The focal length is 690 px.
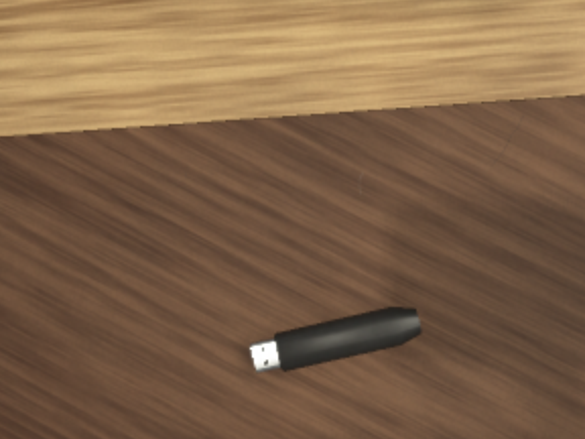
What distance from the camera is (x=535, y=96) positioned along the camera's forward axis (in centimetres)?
18.8

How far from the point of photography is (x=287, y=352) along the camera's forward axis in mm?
179

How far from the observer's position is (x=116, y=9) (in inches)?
7.88

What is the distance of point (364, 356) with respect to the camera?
185 mm

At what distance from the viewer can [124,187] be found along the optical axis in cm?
19.5

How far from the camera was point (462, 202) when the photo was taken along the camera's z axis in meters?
0.188

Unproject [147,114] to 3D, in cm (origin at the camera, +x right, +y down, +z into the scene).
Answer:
(-4.0, -2.9, 19.6)

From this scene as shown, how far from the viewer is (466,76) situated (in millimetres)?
190

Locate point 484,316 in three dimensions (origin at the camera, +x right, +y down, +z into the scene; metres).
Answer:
(0.051, 0.026, 0.184)

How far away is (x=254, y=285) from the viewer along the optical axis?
19.0 cm

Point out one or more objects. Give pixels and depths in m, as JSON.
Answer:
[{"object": "plug", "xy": [336, 340], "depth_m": 0.178}]
